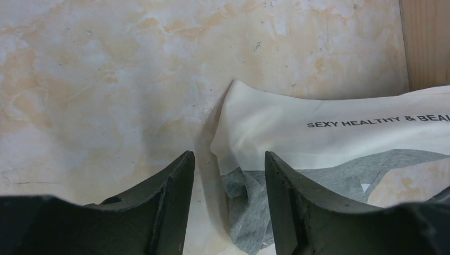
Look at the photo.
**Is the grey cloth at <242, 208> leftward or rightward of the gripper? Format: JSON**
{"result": "right"}

